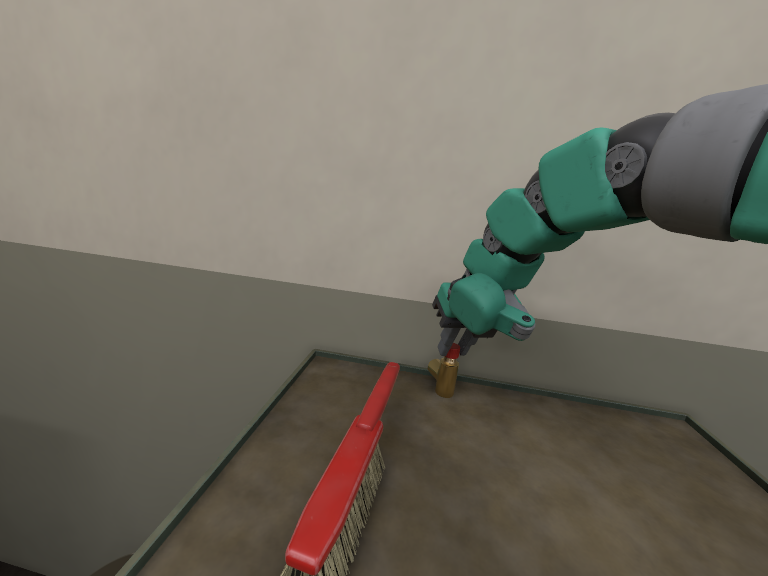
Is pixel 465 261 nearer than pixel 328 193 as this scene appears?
Yes

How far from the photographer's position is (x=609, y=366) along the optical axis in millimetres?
537

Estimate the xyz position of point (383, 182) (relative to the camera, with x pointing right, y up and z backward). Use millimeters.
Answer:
(-1, 178, -523)

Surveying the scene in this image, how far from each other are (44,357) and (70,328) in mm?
132

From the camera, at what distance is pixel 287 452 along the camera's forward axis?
38.2 centimetres

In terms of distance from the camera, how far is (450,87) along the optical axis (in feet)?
1.549

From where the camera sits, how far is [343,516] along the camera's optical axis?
254 mm

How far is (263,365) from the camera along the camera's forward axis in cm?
65.7

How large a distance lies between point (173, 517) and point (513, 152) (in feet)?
1.997

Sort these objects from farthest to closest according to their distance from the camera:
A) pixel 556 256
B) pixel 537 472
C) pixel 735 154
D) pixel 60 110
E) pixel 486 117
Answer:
1. pixel 60 110
2. pixel 556 256
3. pixel 486 117
4. pixel 537 472
5. pixel 735 154

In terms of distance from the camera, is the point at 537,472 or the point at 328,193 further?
the point at 328,193

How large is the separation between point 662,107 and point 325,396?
64.8cm

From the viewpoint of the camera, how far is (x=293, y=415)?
446 mm

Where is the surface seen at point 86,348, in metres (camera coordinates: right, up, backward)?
(-0.698, -0.142, -0.728)

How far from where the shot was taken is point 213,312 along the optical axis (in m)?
0.644

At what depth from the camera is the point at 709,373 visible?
513 millimetres

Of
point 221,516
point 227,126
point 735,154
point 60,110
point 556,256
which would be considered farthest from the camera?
point 60,110

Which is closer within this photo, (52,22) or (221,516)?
(221,516)

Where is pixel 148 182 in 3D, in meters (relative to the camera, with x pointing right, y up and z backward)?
(-0.452, 0.202, -0.595)

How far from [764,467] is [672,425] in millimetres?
200

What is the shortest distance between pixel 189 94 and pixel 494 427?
2.451 ft

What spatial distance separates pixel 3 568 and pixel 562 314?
6.017ft

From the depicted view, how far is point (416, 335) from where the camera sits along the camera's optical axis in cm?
58.2
